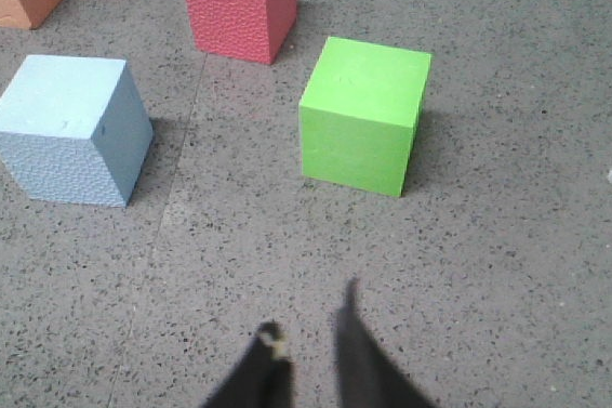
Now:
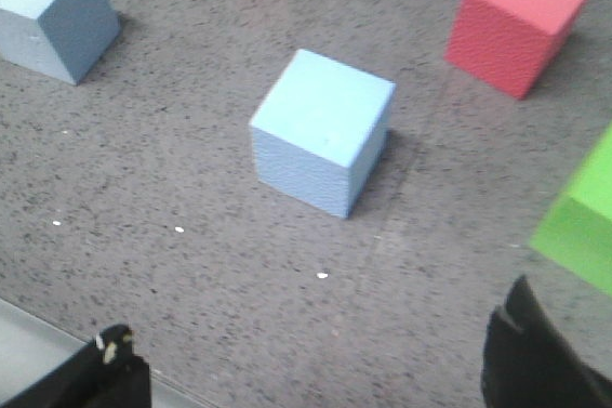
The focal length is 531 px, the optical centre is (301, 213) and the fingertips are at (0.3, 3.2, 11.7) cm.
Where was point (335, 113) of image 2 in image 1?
[71, 97]
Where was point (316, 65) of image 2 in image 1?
[45, 62]
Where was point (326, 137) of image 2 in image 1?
[64, 120]
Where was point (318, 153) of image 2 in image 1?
[58, 134]
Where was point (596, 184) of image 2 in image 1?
[319, 90]
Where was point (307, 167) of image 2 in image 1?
[58, 156]
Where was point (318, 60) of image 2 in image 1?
[47, 58]
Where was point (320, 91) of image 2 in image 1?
[53, 83]
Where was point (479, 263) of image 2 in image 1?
[262, 203]
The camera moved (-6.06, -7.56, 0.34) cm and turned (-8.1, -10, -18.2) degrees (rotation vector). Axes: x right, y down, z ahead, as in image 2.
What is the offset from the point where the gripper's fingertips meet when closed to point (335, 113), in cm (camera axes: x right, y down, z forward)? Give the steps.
Same point in image 1: (71, 97)
Lens distortion: small
With the camera's turn undone = (71, 97) rotated by (8.1, 10, 18.2) degrees = (223, -28)
Shift in y = -28 − 113 = -141 px
Pixels from centre = -28 − 213 = -241 px
Depth = (focal length × move down − pixels from centre × move ahead) / shift = (531 × (-7.56) − (-241) × 0.34) / (-141) = (-4014.36 − (-81.94)) / (-141) = -3932.42 / (-141) = 27.9 cm
Right of the camera = (x − centre x) × depth / focal length = (335 − 301) × 27.9 / 531 = 1.8 cm
Down from the camera = (y − centre y) × depth / focal length = (113 − 213) × 27.9 / 531 = -5.3 cm
From the fingertips = (right, down, depth) − fingertips = (1.8, -5.3, 27.9) − (0.3, 3.2, 11.7) = (1.5, -8.5, 16.2) cm
Between the fingers? no
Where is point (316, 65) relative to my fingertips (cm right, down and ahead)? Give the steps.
Same point in image 1: (45, 62)
Lens distortion: small
With the camera's turn undone = (45, 62) rotated by (8.1, 10, 18.2) degrees = (209, -70)
Shift in y = -70 − 65 = -135 px
Pixels from centre = -70 − 213 = -283 px
Depth = (focal length × move down − pixels from centre × move ahead) / shift = (531 × (-7.56) − (-283) × 0.34) / (-135) = (-4014.36 − (-96.22)) / (-135) = -3918.14 / (-135) = 29.0 cm
Right of the camera = (x − centre x) × depth / focal length = (316 − 301) × 29.0 / 531 = 0.8 cm
Down from the camera = (y − centre y) × depth / focal length = (65 − 213) × 29.0 / 531 = -8.1 cm
From the fingertips = (right, down, depth) − fingertips = (0.8, -8.1, 29.0) − (0.3, 3.2, 11.7) = (0.5, -11.3, 17.3) cm
Between the fingers? no
